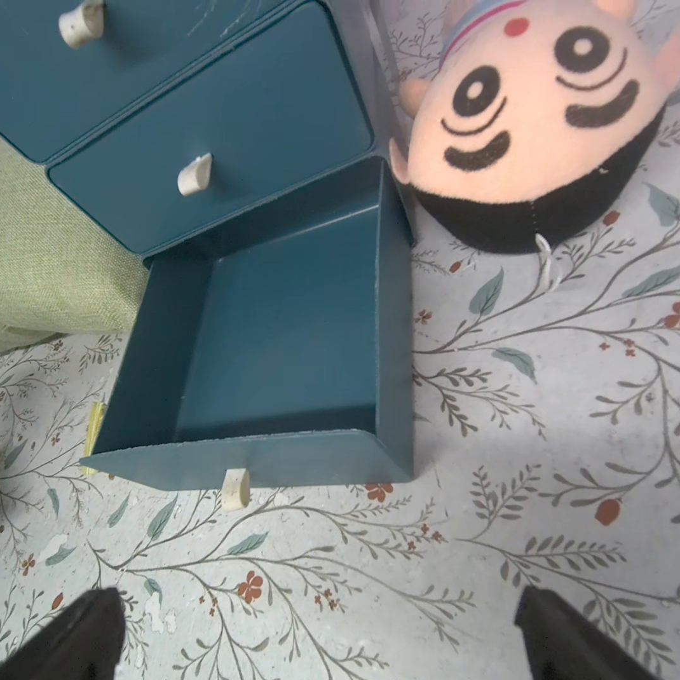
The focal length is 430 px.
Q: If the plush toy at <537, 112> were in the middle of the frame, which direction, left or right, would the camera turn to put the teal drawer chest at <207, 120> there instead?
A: Left.
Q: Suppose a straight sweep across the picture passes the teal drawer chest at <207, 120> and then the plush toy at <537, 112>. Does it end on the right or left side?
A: Right.
